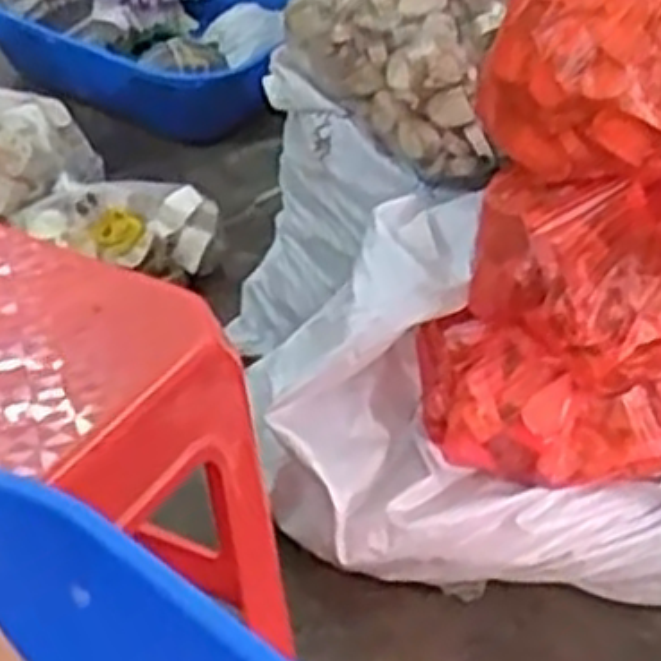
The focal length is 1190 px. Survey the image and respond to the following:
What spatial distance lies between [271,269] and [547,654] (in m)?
0.598

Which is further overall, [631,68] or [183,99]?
[183,99]

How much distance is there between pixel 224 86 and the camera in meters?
1.942

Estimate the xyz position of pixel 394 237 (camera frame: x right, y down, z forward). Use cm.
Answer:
(6.5, -9.3, 119.0)

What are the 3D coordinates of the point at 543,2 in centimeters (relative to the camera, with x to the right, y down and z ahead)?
(19.5, -30.0, 107.4)

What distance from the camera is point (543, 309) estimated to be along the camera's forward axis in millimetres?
1071

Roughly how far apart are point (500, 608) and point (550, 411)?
0.239 metres

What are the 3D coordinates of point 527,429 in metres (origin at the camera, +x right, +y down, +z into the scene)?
(0.188, 0.094, 1.119)

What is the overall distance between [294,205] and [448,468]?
0.427m

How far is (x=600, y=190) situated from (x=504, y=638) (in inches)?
18.60

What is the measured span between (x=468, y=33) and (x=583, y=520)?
20.33 inches

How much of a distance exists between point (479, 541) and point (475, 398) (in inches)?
6.19

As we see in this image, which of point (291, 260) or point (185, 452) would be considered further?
point (291, 260)

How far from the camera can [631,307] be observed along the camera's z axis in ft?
3.473

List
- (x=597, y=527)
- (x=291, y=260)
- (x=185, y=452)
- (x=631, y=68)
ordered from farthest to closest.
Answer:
(x=291, y=260) → (x=597, y=527) → (x=631, y=68) → (x=185, y=452)

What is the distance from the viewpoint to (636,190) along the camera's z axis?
3.617 ft

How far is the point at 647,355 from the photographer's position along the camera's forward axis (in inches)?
41.78

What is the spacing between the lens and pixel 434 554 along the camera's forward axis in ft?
3.915

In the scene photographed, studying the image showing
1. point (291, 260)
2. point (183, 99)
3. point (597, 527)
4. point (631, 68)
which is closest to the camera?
point (631, 68)

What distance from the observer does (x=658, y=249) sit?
1090 millimetres

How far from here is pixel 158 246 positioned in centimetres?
159.4

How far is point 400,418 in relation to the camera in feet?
4.121

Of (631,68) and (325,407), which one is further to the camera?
(325,407)
